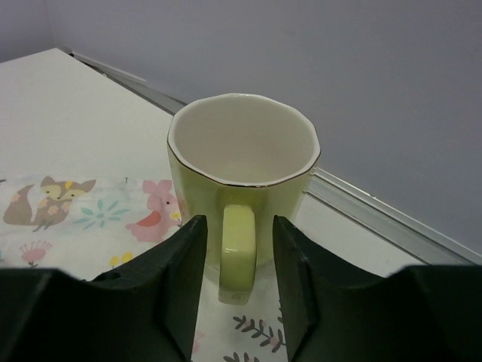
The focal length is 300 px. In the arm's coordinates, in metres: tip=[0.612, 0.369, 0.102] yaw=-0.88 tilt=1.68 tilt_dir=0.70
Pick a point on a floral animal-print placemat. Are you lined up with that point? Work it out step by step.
Floral animal-print placemat: pixel (83, 226)
Spot straight below the gripper: (238, 221)
Offset right in the image: about -0.122 m
Offset up in the image: about 0.054 m
Image right, in the arm's axes = (cos(yaw), sin(yaw)) = (cos(-0.88), sin(-0.88)) = (0.637, -0.771)
Image up, in the arm's axes = (-sin(yaw), cos(yaw)) = (0.771, 0.637)
Move = offset right * image right + offset up * image up = -0.122 * (0.637, -0.771) + 0.054 * (0.771, 0.637) = (-0.036, 0.128) m
Goal = tip + move = (0.612, 0.369) + (-0.036, 0.128) = (0.576, 0.497) m
Length of the move = sqrt((-0.036)^2 + 0.128^2) = 0.133 m
Lined up (within 0.02 m)? 0.133 >= 0.02, so no
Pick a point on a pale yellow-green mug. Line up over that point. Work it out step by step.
Pale yellow-green mug: pixel (243, 150)
Spot straight below the gripper: (238, 221)
Offset right in the image: about 0.003 m
Offset up in the image: about 0.061 m
Image right, in the arm's axes = (cos(yaw), sin(yaw)) = (cos(-0.88), sin(-0.88)) = (0.637, -0.771)
Image up, in the arm's axes = (-sin(yaw), cos(yaw)) = (0.771, 0.637)
Move = offset right * image right + offset up * image up = 0.003 * (0.637, -0.771) + 0.061 * (0.771, 0.637) = (0.049, 0.037) m
Goal = tip + move = (0.612, 0.369) + (0.049, 0.037) = (0.661, 0.406) m
Length of the move = sqrt(0.049^2 + 0.037^2) = 0.061 m
Lined up before moving (within 0.02 m)? 0.061 >= 0.02, so no
